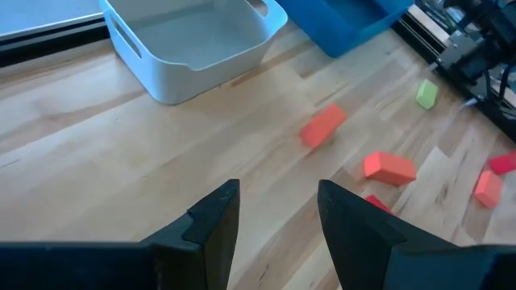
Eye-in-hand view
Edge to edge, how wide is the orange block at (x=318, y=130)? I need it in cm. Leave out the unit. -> 3.3
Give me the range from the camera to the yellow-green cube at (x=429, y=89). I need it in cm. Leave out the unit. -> 50.2
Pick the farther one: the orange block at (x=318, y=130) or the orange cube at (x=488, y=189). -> orange cube
